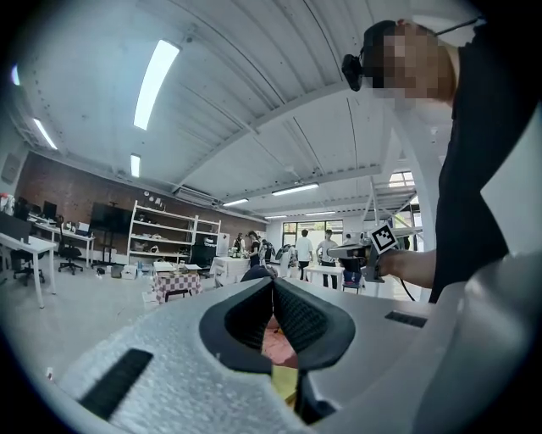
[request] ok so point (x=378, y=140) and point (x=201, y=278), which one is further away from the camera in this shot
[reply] Point (x=201, y=278).
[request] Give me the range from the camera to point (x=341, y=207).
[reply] 446 centimeters.
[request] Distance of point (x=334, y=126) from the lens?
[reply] 155 centimeters.
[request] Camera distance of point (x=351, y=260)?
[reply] 34 centimeters.
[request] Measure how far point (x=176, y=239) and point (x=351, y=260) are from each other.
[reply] 490 centimeters.
